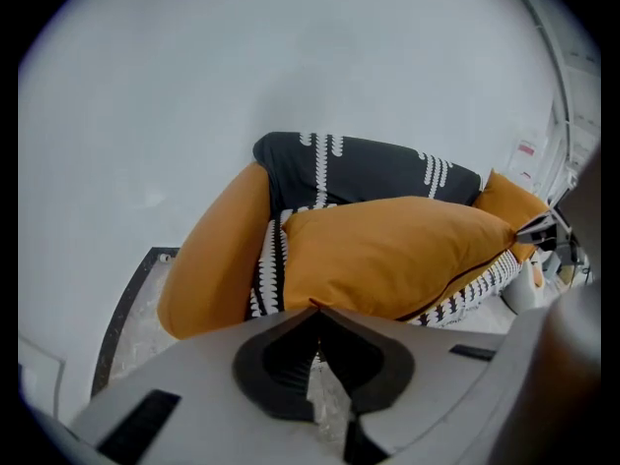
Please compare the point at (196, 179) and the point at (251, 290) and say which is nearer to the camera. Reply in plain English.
Going with the point at (251, 290).
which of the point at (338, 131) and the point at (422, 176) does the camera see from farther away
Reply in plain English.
That's the point at (422, 176).
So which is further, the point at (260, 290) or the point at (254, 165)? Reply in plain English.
The point at (254, 165), I'd say.
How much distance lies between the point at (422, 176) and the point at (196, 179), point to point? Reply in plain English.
Around 110.2cm, point to point.
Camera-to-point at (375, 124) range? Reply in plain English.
Close to 53.2cm.
